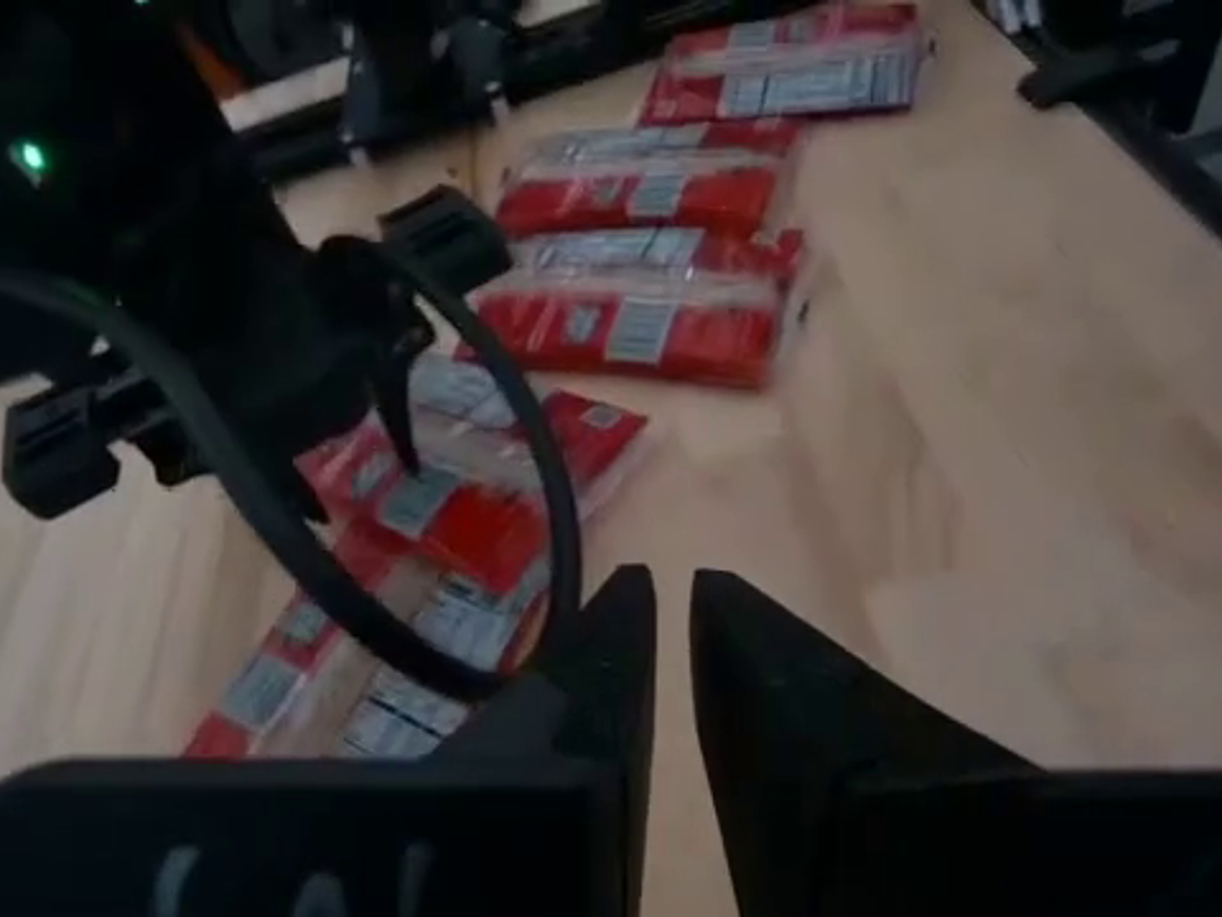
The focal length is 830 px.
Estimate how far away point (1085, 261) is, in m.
0.36
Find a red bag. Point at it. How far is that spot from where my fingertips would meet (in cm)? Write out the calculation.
Where the fingertips would meet: at (682, 610), depth: about 11.0 cm
Red bag: at (818, 62), depth: about 49.1 cm
Forward = object depth - fingertip depth = 49.1 - 11.0 = 38.1 cm
Right of the fingertips: about 11.7 cm
Down from the fingertips: about -26.1 cm
Total distance = sqrt(forward^2 + right^2 + down^2) = sqrt(38.1^2 + 11.7^2 + (-26.1)^2) = 47.6 cm
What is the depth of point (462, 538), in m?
0.33
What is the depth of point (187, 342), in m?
0.21
